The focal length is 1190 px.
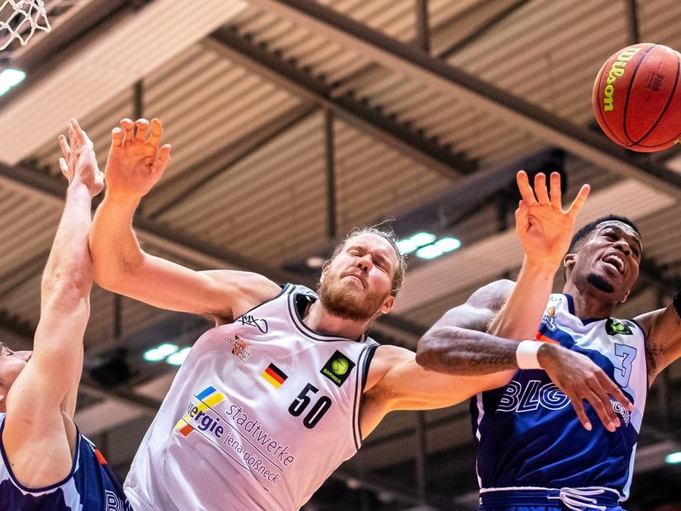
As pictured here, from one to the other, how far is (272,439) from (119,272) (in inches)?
35.2

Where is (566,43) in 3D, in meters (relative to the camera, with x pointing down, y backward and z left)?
(-2.27, -12.83, -2.42)

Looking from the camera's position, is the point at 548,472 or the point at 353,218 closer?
the point at 548,472

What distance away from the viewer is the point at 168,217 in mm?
16054

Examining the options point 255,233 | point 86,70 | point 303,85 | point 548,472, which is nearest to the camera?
point 548,472

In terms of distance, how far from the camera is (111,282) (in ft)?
15.4

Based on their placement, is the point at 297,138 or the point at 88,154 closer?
the point at 88,154

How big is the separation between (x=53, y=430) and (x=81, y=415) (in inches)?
626

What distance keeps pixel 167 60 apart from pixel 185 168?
2.92 metres

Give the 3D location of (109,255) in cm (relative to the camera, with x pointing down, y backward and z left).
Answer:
(0, -463, 90)

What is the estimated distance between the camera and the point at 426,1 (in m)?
11.1

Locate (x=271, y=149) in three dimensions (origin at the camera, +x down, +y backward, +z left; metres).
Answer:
(-1.33, -14.98, 0.87)

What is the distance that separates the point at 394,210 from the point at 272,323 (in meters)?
8.58

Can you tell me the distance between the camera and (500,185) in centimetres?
1252

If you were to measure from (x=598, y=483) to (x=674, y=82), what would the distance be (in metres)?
1.81

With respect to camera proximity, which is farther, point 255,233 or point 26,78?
point 255,233

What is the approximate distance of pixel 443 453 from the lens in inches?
792

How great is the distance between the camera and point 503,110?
11025mm

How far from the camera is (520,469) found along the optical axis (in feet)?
15.0

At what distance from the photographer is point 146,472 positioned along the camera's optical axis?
4.73 meters

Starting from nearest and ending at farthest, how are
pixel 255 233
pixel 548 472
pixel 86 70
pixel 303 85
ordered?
pixel 548 472 < pixel 86 70 < pixel 303 85 < pixel 255 233

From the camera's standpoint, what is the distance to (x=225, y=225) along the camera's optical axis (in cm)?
1623

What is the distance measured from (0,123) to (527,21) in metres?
5.56
